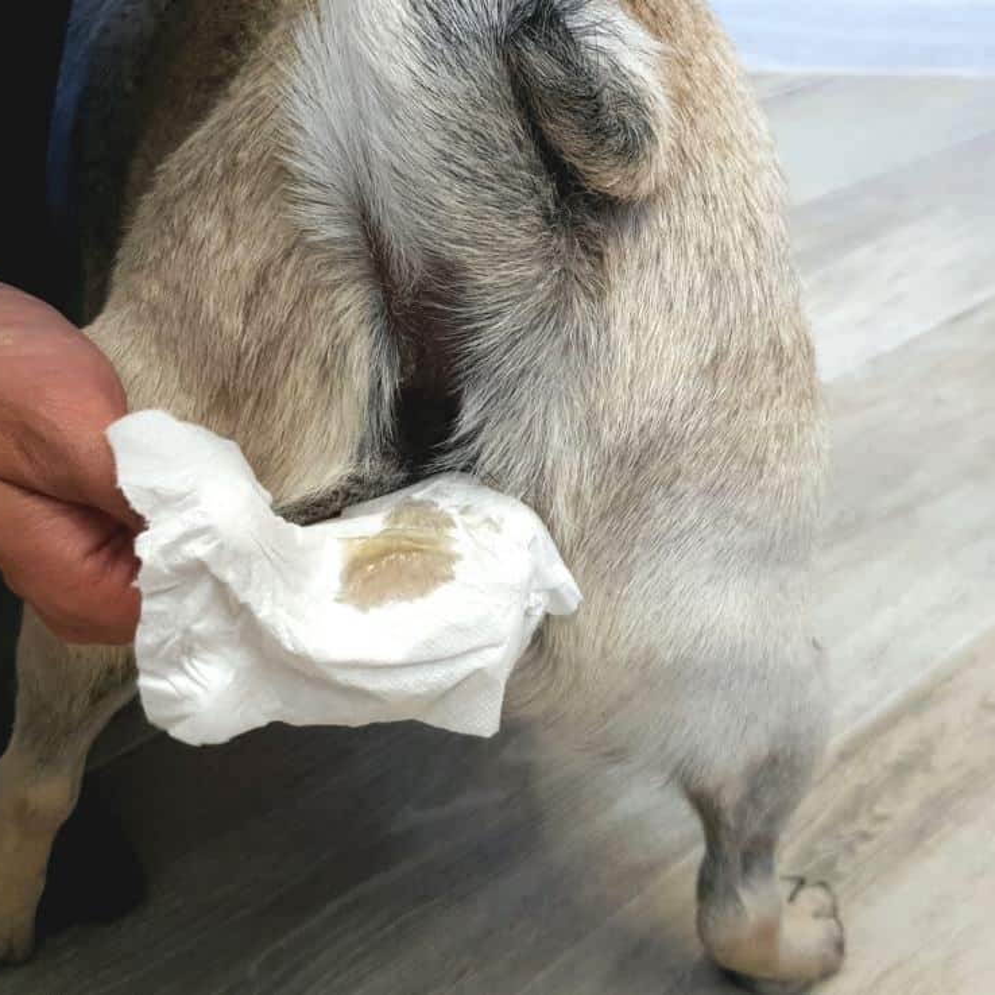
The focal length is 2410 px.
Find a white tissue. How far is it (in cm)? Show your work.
Pixel: (291, 608)
Opposite edges: (142, 566), (569, 612)
Span in the image = sqrt((569 - 142)**2 + (612 - 566)**2) = 429 px
Real span ~ 13.0 cm
Distance from the camera = focal length * real span / span in the image = 2410 * 13.0 / 429 = 73.0 cm
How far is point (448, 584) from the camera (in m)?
0.739
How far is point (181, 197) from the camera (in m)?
0.810
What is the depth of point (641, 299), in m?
0.777
